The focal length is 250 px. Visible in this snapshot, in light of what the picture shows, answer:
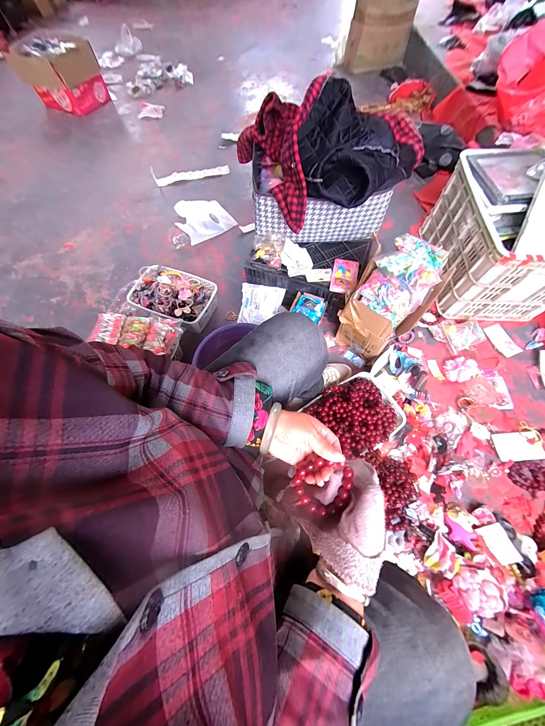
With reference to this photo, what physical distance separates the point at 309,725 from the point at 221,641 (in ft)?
0.47

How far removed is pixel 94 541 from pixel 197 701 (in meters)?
0.11

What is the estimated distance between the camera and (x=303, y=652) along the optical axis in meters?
0.24

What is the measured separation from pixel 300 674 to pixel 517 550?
736 mm

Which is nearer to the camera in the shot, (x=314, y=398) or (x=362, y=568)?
(x=362, y=568)

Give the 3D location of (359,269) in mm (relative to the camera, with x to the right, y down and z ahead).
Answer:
(285, -306, 822)

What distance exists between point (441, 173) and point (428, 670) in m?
1.79

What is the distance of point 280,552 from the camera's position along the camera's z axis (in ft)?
1.17

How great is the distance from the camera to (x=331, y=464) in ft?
1.16

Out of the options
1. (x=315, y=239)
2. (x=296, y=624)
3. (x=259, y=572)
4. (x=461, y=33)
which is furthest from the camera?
(x=461, y=33)

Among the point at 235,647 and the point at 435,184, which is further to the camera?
the point at 435,184

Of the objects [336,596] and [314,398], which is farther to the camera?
[314,398]

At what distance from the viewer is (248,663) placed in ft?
0.59

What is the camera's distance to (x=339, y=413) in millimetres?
703

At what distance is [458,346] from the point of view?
34.76 inches

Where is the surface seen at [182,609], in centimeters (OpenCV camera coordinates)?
(-5.9, 16.2, 16.5)

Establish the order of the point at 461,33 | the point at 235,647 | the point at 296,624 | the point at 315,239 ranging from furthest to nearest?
1. the point at 461,33
2. the point at 315,239
3. the point at 296,624
4. the point at 235,647

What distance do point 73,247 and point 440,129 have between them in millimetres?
1890

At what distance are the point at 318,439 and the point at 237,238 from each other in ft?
3.70

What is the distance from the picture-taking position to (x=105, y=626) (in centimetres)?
12.5

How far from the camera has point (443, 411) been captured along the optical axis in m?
0.82

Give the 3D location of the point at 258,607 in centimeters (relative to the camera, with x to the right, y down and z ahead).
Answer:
(-1.2, 21.2, 21.8)

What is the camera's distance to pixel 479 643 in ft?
1.88
